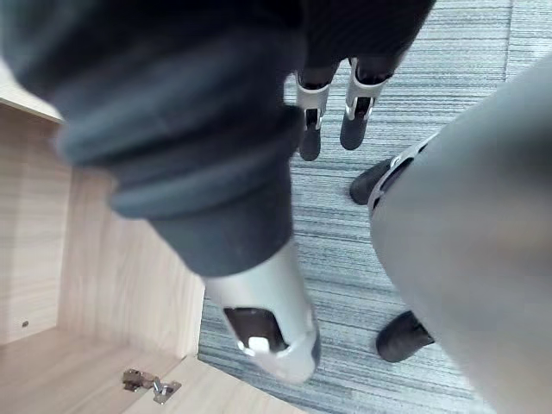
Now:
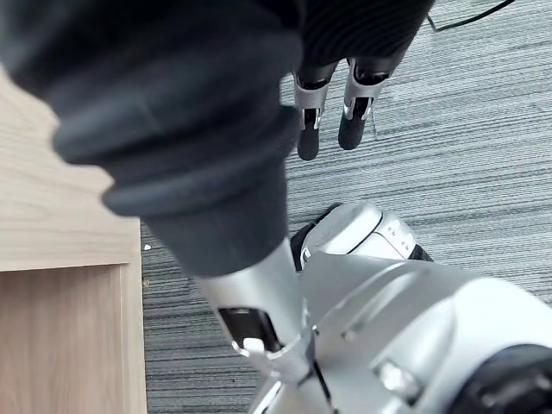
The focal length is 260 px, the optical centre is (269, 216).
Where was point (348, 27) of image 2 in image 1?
on the gripper
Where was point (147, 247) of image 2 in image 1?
hidden
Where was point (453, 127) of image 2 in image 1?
out of view
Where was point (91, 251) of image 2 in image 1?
hidden
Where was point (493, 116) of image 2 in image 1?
out of view
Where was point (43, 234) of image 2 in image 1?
hidden
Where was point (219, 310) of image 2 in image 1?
on the gripper
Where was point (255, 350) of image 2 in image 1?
on the gripper
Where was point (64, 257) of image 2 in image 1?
hidden
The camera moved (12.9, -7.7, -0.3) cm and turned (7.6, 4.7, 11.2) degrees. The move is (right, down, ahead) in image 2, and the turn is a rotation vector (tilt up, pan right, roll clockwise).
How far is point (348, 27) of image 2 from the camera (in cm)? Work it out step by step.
Match in image 1: it moves with the camera, so can't triangulate
Depth ≈ 6.8 cm
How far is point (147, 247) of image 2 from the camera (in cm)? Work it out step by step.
Match in image 1: hidden, so can't triangulate
Depth ≈ 62.2 cm
